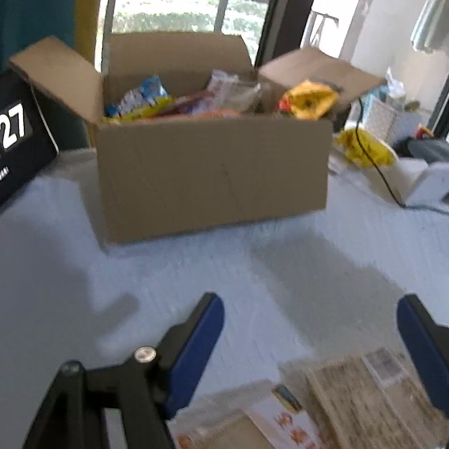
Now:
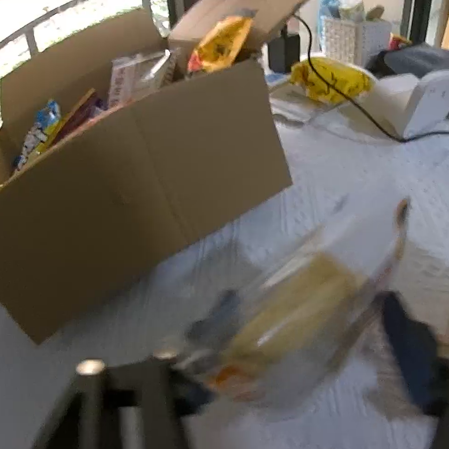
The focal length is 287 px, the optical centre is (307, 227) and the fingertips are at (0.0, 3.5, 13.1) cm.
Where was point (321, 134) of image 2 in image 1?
[347, 185]
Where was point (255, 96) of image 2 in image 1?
[323, 147]
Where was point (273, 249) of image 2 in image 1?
[301, 247]
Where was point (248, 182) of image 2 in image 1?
[301, 197]
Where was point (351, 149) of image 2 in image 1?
[366, 202]
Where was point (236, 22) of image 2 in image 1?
[326, 91]
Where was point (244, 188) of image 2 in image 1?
[297, 200]
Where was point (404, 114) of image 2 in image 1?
[410, 188]
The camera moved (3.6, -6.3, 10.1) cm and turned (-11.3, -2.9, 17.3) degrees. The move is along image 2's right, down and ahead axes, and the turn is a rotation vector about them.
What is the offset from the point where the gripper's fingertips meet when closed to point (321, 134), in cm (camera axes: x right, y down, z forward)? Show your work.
Same point in image 1: (347, 185)
Lens distortion: too large to triangulate
Estimated depth ≈ 34.2 cm
Right of the camera ≈ 1.8 cm
Down from the camera ≈ -11.5 cm
Offset = (right, down, depth) - fingertips = (1.8, -11.5, 34.2) - (0.0, 3.5, 13.1) = (1.8, -15.0, 21.1) cm
Would closing now pinch that exact spot? no
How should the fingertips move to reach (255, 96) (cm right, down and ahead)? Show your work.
Same point in image 1: (323, 147)
Lens distortion: too large to triangulate
Estimated depth ≈ 20.2 cm
Right of the camera ≈ -4.0 cm
Down from the camera ≈ -10.1 cm
Offset = (right, down, depth) - fingertips = (-4.0, -10.1, 20.2) - (0.0, 3.5, 13.1) = (-4.0, -13.6, 7.1) cm
Would closing now pinch that exact spot? no
